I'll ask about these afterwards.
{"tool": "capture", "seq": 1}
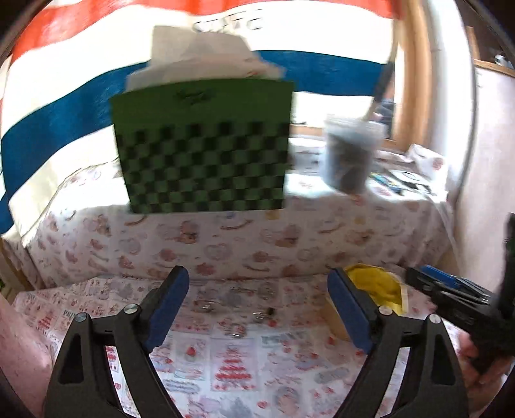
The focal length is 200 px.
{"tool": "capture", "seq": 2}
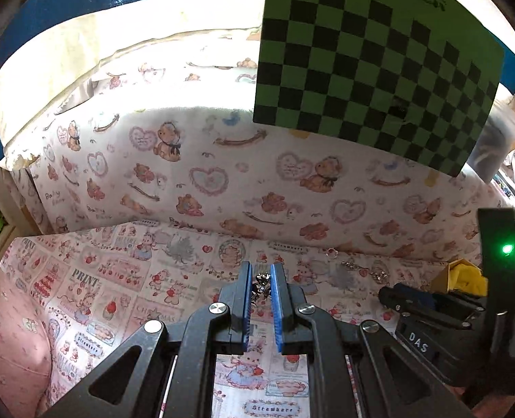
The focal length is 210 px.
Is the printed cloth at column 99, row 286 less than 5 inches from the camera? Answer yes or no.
No

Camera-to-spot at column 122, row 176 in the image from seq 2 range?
7.4 inches

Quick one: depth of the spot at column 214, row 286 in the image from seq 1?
11.2 inches

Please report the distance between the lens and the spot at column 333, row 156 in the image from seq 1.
9.6 inches

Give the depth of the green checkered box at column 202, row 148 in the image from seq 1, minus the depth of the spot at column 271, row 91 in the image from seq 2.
2.4 inches

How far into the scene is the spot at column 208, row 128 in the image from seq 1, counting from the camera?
6.1 inches

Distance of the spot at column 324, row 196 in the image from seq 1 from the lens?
9.5 inches

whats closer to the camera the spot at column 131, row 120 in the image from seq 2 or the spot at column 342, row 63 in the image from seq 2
The spot at column 342, row 63 in the image from seq 2

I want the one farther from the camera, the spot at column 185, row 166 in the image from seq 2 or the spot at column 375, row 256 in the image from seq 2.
The spot at column 375, row 256 in the image from seq 2

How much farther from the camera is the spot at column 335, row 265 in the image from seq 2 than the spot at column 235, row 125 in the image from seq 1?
2.3 inches

